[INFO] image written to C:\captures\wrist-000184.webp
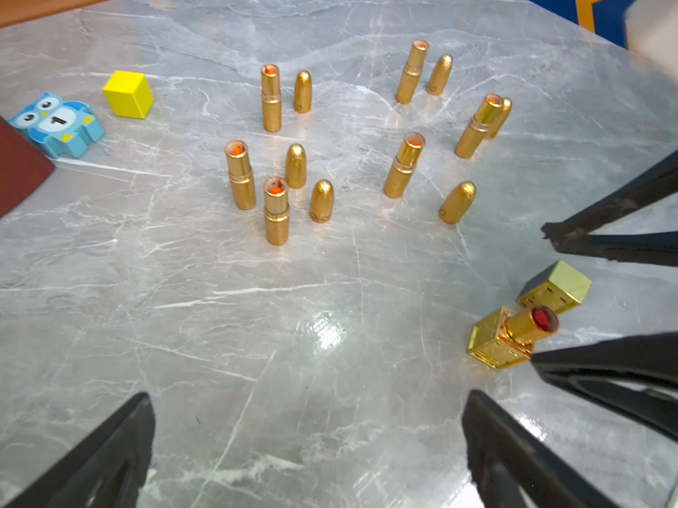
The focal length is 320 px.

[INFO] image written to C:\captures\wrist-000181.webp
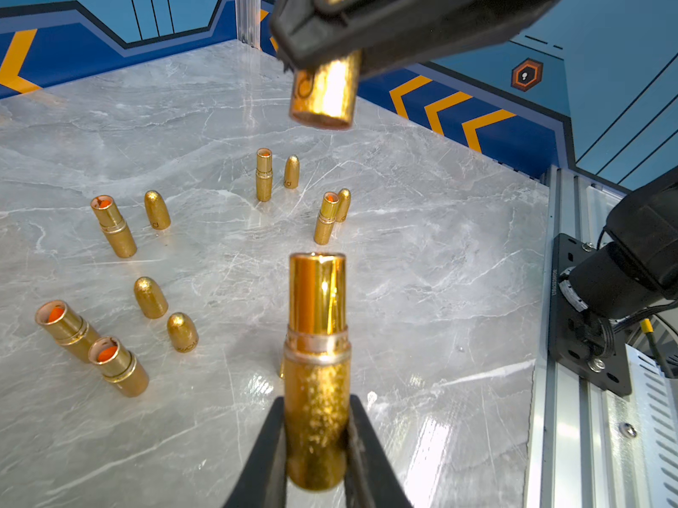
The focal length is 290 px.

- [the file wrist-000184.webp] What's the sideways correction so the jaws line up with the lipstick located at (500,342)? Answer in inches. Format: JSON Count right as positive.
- {"right_in": 4.6}
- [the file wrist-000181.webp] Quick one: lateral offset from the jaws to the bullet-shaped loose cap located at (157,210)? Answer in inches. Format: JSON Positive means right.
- {"right_in": -6.2}
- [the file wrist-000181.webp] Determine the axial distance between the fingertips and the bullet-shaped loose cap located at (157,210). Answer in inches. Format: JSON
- {"value_in": 8.2}
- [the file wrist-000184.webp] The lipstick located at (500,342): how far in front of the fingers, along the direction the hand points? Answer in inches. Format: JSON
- {"value_in": 3.2}
